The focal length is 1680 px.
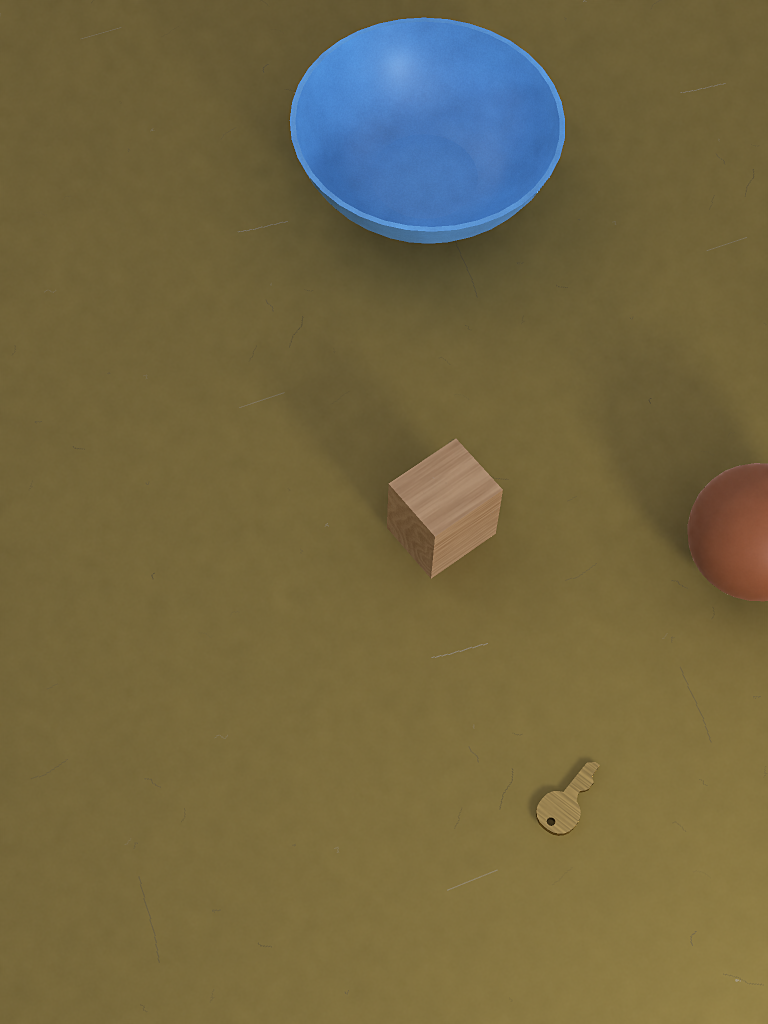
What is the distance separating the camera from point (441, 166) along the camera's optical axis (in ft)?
3.112

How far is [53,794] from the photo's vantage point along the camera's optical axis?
2.550 feet

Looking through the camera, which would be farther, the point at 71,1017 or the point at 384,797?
the point at 384,797

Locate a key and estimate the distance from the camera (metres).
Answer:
(565, 803), 0.776 metres

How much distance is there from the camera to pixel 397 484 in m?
0.804

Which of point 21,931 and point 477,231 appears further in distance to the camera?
point 477,231

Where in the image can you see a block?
(443, 508)

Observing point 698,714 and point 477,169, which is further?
point 477,169

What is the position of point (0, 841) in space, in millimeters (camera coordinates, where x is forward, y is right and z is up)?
(767, -175, -151)

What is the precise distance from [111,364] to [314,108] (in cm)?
18.4

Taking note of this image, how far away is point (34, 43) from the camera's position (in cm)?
99.2

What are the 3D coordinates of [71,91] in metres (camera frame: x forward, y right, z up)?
(0.975, -0.182, 0.244)

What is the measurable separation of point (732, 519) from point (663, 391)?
12.4 cm

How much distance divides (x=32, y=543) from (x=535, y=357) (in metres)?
0.280

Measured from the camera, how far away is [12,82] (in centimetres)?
97.8

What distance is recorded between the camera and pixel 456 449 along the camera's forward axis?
814 mm

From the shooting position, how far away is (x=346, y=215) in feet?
2.910

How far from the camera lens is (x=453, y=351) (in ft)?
2.937

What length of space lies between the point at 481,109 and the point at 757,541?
12.70 inches
